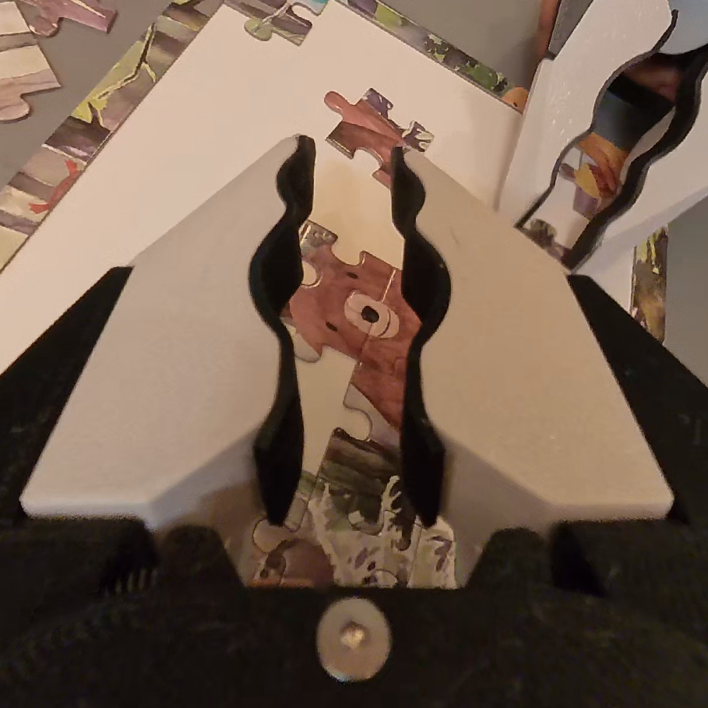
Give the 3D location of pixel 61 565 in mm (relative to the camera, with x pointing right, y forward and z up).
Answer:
(-27, 65, -19)

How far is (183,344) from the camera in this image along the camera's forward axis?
0.084 m

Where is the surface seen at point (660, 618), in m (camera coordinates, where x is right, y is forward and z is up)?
(0.027, 0.061, -0.022)

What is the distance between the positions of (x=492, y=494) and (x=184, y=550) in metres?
0.032

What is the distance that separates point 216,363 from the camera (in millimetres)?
82

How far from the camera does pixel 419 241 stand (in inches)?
4.00

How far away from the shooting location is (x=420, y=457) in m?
0.082

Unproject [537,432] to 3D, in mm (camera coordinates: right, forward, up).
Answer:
(21, 75, -8)

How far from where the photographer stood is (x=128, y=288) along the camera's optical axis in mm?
92

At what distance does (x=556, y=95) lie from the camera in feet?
0.616

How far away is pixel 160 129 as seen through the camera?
7.21 inches

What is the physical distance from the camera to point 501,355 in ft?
0.273

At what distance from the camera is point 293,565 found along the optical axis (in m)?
0.166
